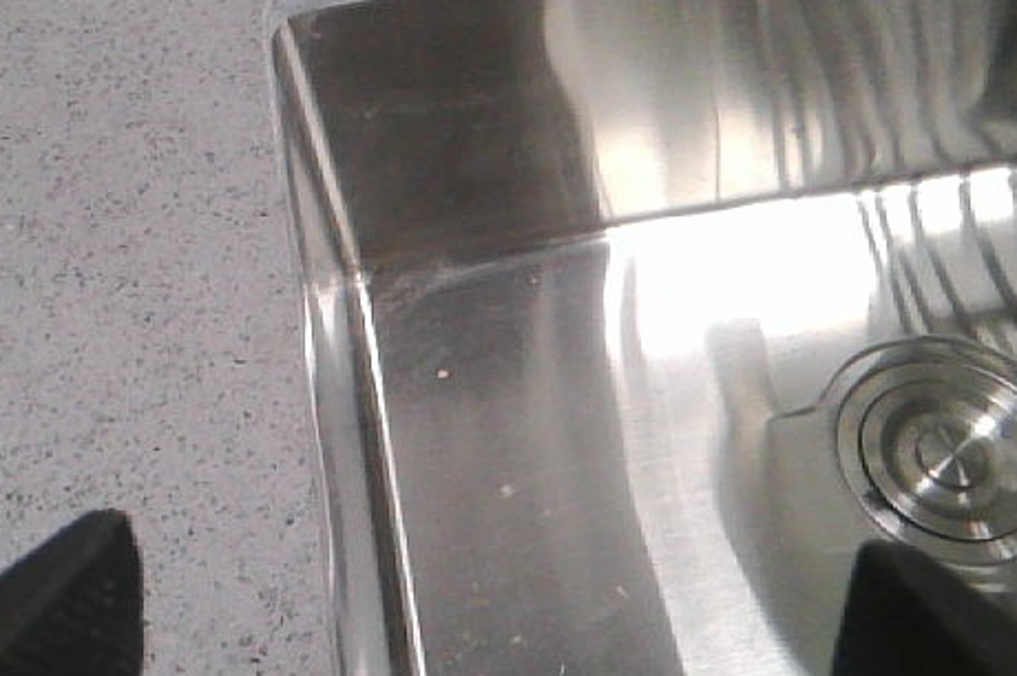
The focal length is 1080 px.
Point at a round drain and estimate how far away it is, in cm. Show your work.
Position in the image: (956, 460)
Edges: (939, 338), (969, 568)
Size in the image = √((969 − 939)² + (568 − 338)²) = 232 px
Actual size ≈ 11.8 cm
Distance from the camera = focal length × actual size ÷ size in the image = 1080 × 11.8 ÷ 232 = 54.9 cm
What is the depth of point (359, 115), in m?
0.500
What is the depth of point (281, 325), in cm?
35.6
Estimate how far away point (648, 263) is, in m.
0.585
